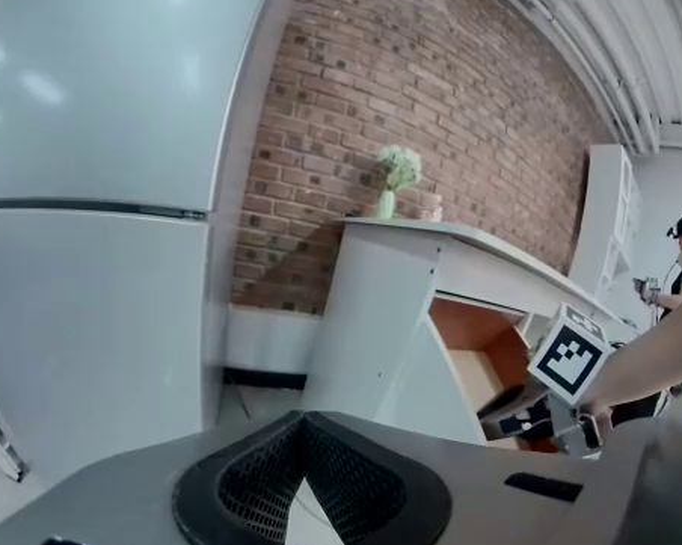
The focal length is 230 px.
Question: how far apart the spot at pixel (x=429, y=246) and the brick wall at pixel (x=415, y=112)
I need it in centimeters. Round it. Don't guess: give NOT_FOUND if it isn't shown.
Answer: 78 cm

Question: Tell me how far into the scene the spot at pixel (x=447, y=298) sits, measured from the camera. I need it in centimeters. Round it.
Answer: 35 cm

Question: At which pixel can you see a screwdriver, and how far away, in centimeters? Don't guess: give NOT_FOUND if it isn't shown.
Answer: NOT_FOUND

Question: Give the pixel coordinates of any drawer. Don't guess: give NOT_FOUND if it isn't shown.
Answer: (x=473, y=346)

Question: Can you tell if the spot at pixel (x=281, y=145) is more than 200 cm away from the camera? Write 1 for yes and 0 for no.
Answer: 0

